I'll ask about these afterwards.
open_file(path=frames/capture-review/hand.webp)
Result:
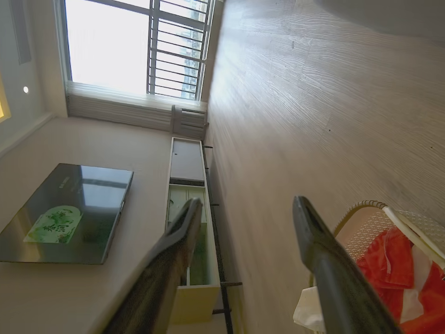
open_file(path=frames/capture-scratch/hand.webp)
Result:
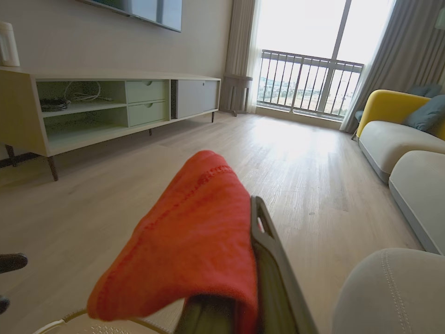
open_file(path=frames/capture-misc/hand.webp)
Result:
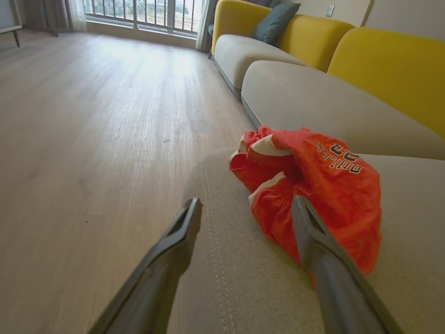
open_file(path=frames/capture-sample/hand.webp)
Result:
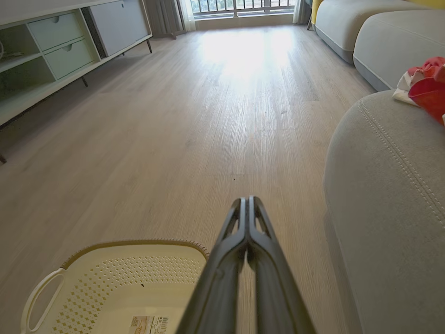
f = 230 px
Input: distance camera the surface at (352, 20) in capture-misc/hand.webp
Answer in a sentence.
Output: The depth of the surface at (352, 20) in capture-misc/hand.webp is 1.74 metres.
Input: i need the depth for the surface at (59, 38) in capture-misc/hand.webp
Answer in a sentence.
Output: Along the camera's viewing axis, the surface at (59, 38) in capture-misc/hand.webp is 2.49 metres out.
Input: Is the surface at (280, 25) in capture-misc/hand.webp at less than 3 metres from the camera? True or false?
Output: true
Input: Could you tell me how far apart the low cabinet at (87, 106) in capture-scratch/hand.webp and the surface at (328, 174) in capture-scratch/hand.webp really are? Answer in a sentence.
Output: The estimated distance from the surface at (328, 174) in capture-scratch/hand.webp to the low cabinet at (87, 106) in capture-scratch/hand.webp is 1.60 metres.
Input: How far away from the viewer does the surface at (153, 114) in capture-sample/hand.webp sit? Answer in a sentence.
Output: From the lens, the surface at (153, 114) in capture-sample/hand.webp is about 1.30 metres away.
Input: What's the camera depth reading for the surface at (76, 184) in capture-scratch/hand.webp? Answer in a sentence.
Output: The surface at (76, 184) in capture-scratch/hand.webp appears at a camera distance of 1.24 metres.
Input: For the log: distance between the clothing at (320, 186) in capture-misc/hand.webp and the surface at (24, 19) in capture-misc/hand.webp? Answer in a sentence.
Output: The distance separating the clothing at (320, 186) in capture-misc/hand.webp and the surface at (24, 19) in capture-misc/hand.webp is roughly 3.43 metres.
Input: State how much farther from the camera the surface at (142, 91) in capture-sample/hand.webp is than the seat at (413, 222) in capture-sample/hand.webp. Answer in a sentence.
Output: With the seat at (413, 222) in capture-sample/hand.webp set to zero depth, the surface at (142, 91) in capture-sample/hand.webp sits at 1.37 metres.
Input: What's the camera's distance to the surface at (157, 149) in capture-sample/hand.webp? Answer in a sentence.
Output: From the lens, the surface at (157, 149) in capture-sample/hand.webp is about 1.02 metres away.
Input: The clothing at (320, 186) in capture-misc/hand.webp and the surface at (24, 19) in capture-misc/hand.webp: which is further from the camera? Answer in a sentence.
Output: As for the clothing at (320, 186) in capture-misc/hand.webp and the surface at (24, 19) in capture-misc/hand.webp, the farther away is the surface at (24, 19) in capture-misc/hand.webp.
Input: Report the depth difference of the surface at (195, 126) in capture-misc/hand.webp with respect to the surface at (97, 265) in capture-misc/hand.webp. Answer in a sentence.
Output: The depth offset of the surface at (195, 126) in capture-misc/hand.webp relative to the surface at (97, 265) in capture-misc/hand.webp is 0.70 metres.
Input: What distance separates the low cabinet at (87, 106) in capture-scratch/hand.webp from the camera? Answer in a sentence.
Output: The picture puts the low cabinet at (87, 106) in capture-scratch/hand.webp at a depth of 1.29 metres.
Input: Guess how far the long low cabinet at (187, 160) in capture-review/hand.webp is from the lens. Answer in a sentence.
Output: The range from the camera to the long low cabinet at (187, 160) in capture-review/hand.webp is 2.36 metres.
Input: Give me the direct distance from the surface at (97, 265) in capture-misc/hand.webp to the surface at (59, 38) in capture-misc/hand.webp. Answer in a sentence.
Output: The real-world distance between the surface at (97, 265) in capture-misc/hand.webp and the surface at (59, 38) in capture-misc/hand.webp is approximately 2.84 metres.
